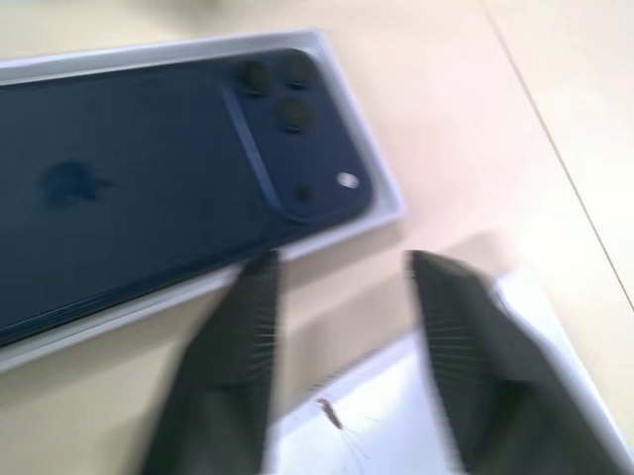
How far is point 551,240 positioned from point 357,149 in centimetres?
11.5

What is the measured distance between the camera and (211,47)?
16.2 cm

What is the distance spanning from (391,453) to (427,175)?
118mm

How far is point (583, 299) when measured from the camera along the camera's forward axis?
0.192 metres

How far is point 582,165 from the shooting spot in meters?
0.224

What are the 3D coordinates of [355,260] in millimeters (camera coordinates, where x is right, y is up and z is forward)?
(17, -10, 157)

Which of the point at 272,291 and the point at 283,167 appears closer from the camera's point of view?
the point at 272,291

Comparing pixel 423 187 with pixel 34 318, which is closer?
pixel 34 318

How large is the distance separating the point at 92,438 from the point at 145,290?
0.147 feet

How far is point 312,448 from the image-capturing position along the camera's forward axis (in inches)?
4.90

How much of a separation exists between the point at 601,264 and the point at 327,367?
0.539 ft

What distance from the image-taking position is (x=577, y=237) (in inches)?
8.05

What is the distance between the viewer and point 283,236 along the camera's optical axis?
0.458ft

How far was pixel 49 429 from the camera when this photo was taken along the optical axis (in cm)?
11.0

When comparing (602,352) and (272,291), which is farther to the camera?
(602,352)

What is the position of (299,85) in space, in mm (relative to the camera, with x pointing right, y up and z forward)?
(-5, 62, 160)

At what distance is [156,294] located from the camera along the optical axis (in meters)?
0.120

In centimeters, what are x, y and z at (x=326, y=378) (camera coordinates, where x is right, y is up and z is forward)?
(0.5, -4.9, 13.5)

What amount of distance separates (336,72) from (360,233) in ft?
0.260

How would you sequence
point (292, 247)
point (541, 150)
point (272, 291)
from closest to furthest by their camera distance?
1. point (272, 291)
2. point (292, 247)
3. point (541, 150)

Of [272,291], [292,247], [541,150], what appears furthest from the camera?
[541,150]

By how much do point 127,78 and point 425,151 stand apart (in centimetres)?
13.1

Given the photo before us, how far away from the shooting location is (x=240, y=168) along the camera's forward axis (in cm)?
14.1
